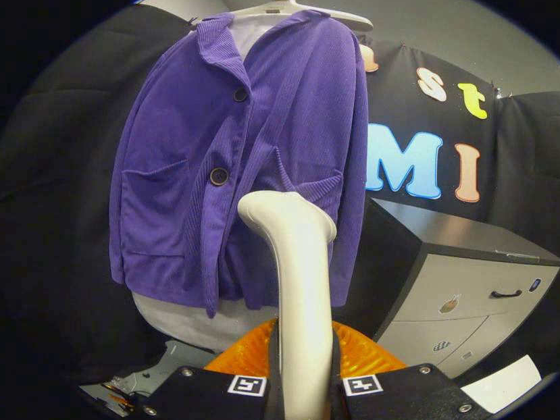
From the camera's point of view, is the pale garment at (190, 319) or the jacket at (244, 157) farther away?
the pale garment
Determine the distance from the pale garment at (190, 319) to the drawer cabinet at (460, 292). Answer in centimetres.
45 centimetres
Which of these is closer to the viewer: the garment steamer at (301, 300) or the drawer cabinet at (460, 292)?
the garment steamer
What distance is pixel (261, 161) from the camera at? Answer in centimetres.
25 centimetres
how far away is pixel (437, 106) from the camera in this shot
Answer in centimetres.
70 centimetres
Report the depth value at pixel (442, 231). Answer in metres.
0.30 metres
